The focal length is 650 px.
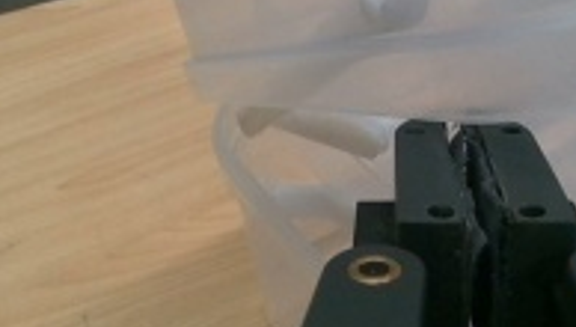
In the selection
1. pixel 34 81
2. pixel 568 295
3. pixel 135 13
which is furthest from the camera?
pixel 135 13

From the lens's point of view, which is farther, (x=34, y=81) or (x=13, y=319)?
(x=34, y=81)

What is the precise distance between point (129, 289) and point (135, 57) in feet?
0.572

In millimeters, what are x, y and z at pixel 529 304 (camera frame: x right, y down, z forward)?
(31, 18, 79)

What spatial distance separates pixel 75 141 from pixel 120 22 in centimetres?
11.7

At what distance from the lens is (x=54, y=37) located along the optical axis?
0.446m

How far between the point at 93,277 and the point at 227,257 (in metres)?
0.059

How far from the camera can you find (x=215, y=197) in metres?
0.337

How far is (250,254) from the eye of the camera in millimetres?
310

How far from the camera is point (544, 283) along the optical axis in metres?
0.078

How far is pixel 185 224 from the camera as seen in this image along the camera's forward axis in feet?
1.070

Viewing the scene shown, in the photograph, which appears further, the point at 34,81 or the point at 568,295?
the point at 34,81

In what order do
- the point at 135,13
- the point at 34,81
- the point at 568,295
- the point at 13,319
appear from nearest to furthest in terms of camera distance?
1. the point at 568,295
2. the point at 13,319
3. the point at 34,81
4. the point at 135,13

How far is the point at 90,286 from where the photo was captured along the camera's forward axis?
305 millimetres

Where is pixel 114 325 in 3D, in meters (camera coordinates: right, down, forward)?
(-0.071, 0.068, 0.290)

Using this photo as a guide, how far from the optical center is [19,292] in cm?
30.6

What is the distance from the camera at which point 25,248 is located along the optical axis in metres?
0.323

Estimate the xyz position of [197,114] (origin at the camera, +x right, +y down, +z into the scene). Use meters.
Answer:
(-0.050, -0.029, 0.382)

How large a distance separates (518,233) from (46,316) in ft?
0.853

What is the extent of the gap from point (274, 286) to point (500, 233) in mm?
208

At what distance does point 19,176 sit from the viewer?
0.357 metres

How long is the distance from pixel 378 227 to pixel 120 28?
39.1 centimetres
